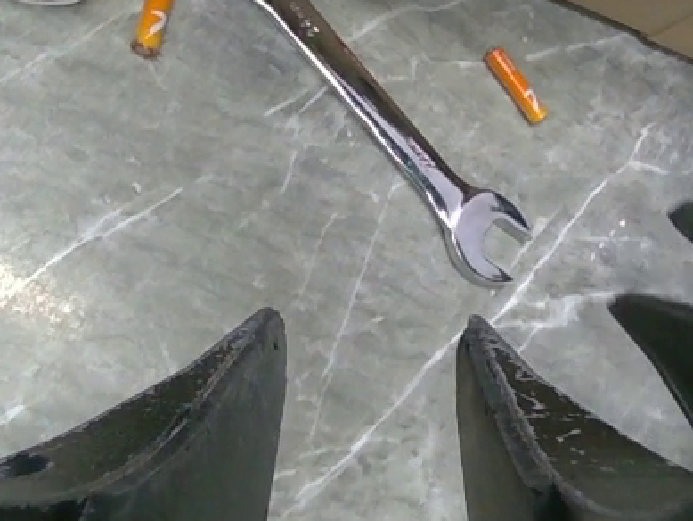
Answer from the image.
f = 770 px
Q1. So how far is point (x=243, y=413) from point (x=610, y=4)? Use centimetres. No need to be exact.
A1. 36 cm

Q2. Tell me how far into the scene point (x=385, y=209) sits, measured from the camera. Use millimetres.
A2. 349 mm

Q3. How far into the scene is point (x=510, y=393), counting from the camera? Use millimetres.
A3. 102 mm

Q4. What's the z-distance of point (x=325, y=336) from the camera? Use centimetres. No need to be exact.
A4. 33 cm

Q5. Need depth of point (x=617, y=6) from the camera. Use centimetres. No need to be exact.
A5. 39 cm

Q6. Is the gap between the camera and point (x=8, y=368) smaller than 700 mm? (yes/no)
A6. Yes

